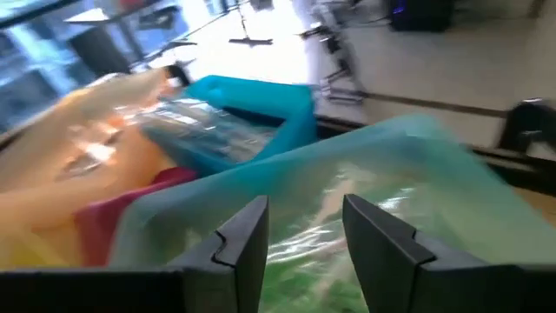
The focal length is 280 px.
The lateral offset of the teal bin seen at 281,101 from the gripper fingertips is 0.6 in to the left.
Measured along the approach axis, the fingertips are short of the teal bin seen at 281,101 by 9.4 in.
